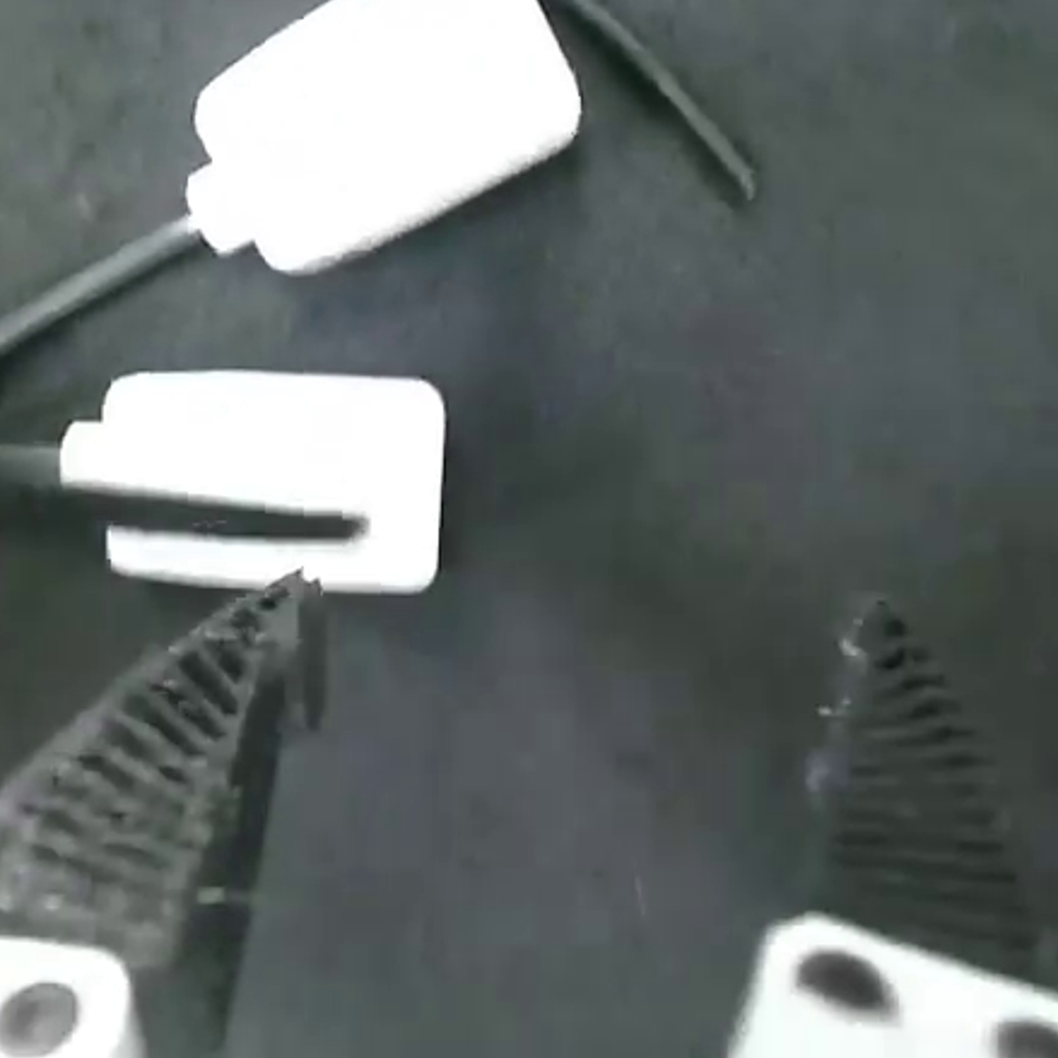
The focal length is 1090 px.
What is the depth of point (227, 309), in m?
0.177
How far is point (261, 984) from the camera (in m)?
0.191
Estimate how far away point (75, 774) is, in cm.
9.6
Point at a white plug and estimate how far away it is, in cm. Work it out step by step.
Location: (410, 95)
Endpoints: (189, 194), (541, 9)
Size in pixels = sqrt((541 - 189)^2 + (194 - 9)^2) = 398 px
Physical size: about 5.9 cm
Depth = focal length * physical size / size in pixels = 1090 * 5.9 / 398 = 16.2 cm
